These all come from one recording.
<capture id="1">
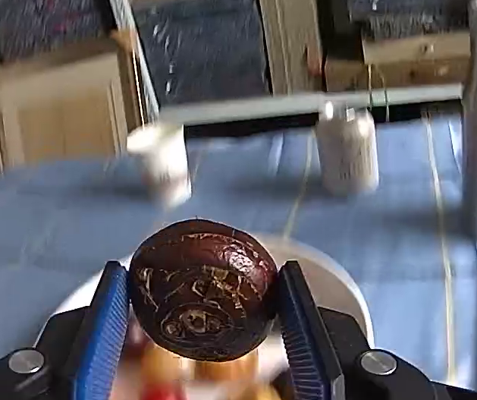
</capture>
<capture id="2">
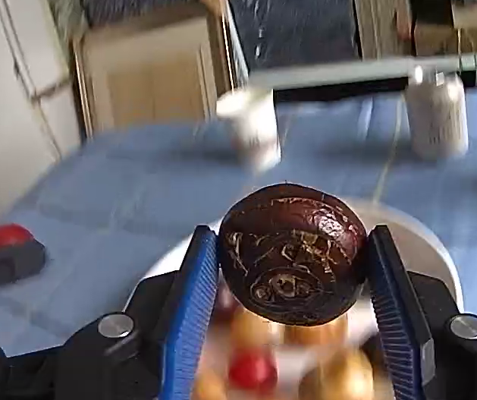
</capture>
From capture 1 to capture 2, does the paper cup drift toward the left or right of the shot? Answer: Right
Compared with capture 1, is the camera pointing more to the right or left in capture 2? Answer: Left
